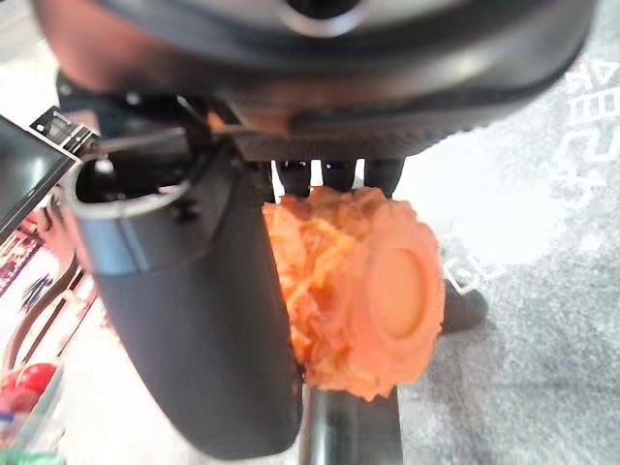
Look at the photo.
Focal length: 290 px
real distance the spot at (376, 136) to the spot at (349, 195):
5 cm
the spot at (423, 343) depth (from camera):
11 cm
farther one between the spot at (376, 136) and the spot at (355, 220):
the spot at (355, 220)
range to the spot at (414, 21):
4 cm
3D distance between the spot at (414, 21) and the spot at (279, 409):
8 cm
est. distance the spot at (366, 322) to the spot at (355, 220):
3 cm
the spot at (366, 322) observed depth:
9 cm
